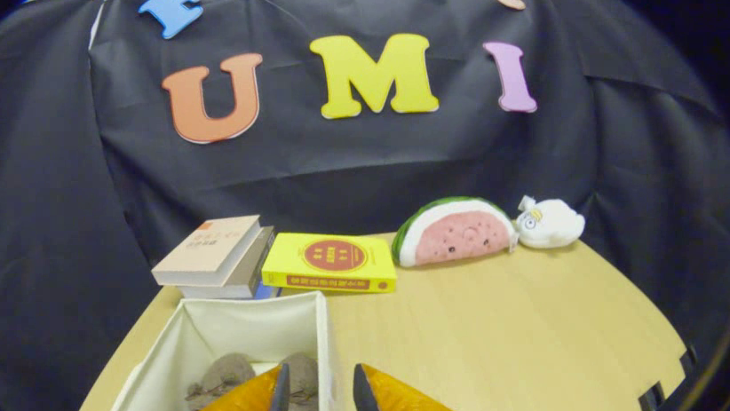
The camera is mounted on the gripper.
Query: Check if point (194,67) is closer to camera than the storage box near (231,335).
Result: No.
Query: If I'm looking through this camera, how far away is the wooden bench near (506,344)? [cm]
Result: Around 36.6 centimetres.
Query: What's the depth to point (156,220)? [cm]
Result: Around 78.9 centimetres.
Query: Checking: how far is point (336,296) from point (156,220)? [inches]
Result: Around 28.1 inches.
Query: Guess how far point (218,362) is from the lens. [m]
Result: Around 0.281 metres.
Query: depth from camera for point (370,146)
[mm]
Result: Around 850 millimetres.
